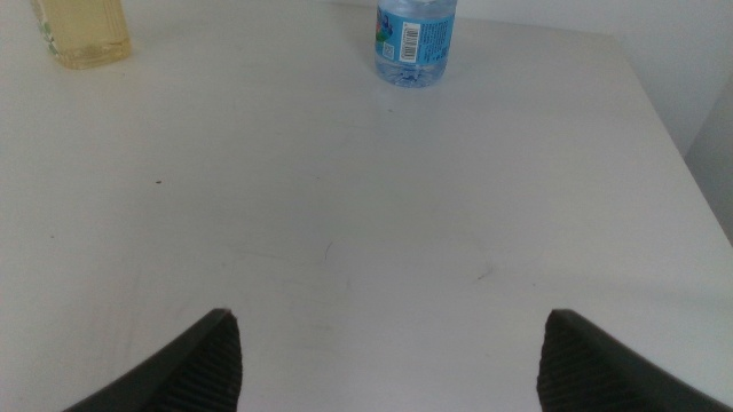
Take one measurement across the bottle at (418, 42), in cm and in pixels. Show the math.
True size ≈ 6.5 cm
Endpoints: (375, 41), (450, 44)
Size in pixels = √((450 − 375)² + (44 − 41)²) = 75 px
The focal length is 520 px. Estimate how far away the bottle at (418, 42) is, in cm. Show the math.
Depth = focal length × true size ÷ size in pixels = 520 × 6.5 ÷ 75 = 45.1 cm
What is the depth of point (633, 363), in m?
0.09
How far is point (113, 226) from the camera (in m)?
0.31
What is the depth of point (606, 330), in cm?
28.2
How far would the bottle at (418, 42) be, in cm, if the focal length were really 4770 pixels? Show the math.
Depth = focal length × true size ÷ size in pixels = 4770 × 6.5 ÷ 75 = 413.4 cm
